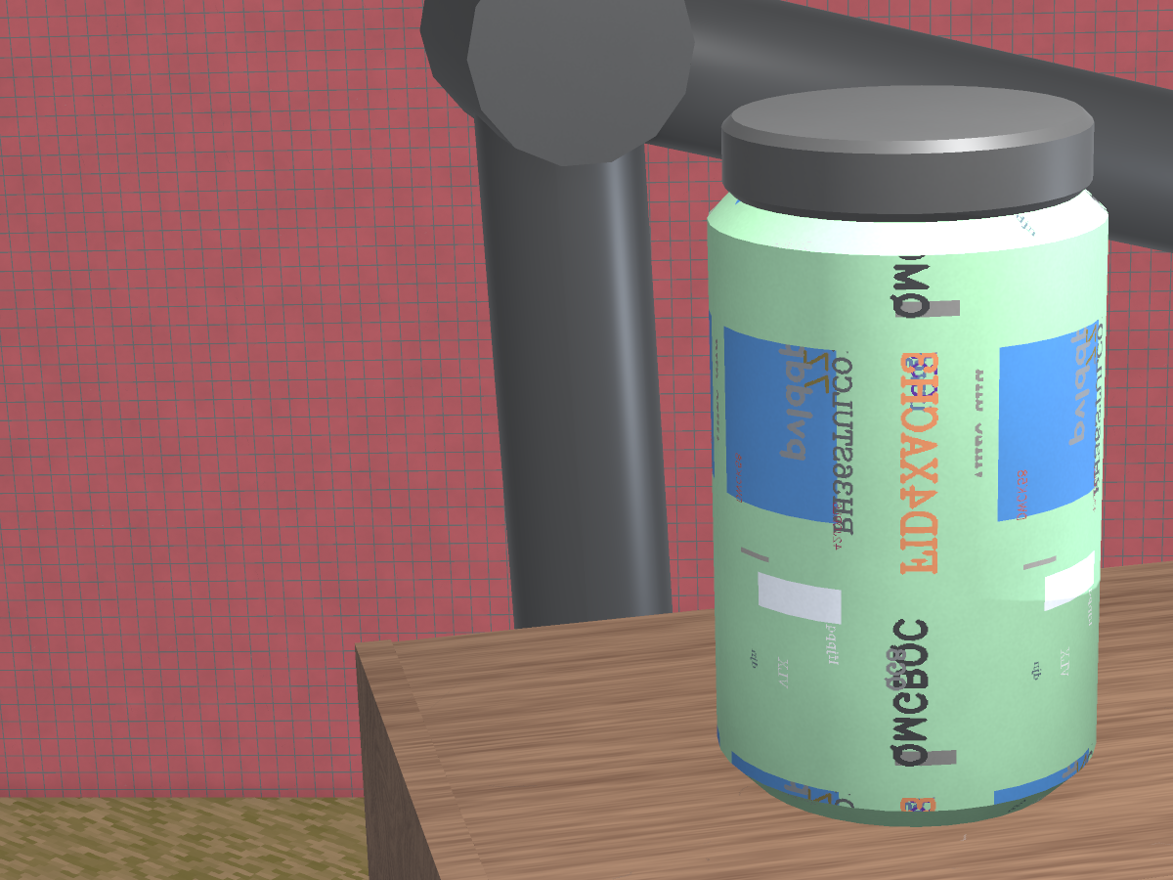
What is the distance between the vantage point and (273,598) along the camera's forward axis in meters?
4.062

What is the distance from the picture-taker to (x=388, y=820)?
0.572 m

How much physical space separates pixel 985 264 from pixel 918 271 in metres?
0.012

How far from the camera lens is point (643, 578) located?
76.9 cm

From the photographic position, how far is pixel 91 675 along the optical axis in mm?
4121

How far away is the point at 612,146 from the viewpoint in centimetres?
71.8

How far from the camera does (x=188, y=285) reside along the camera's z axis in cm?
392.9

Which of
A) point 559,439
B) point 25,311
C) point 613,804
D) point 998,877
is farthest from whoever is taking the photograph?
point 25,311

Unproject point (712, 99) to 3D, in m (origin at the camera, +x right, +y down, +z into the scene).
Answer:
(0.036, -0.096, 0.733)

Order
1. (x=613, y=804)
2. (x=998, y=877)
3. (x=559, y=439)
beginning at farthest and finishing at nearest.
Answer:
(x=559, y=439) → (x=613, y=804) → (x=998, y=877)

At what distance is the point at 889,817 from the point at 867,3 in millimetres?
3332

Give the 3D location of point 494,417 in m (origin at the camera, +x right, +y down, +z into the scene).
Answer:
(-0.141, -0.035, 3.954)

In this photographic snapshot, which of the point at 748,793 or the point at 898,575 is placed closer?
the point at 898,575

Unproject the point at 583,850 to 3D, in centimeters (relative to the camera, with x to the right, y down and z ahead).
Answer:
(-0.1, 7.9, 50.0)

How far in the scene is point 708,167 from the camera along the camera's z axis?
3.823 meters

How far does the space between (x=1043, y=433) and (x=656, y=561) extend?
0.298 metres

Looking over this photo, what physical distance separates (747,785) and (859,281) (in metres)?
0.115

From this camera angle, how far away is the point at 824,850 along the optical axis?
497mm

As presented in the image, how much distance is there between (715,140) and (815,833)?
290 millimetres

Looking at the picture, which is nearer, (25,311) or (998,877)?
(998,877)

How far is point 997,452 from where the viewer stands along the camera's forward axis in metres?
0.480

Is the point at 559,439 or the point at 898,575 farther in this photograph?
the point at 559,439

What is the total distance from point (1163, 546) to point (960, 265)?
3.566 meters
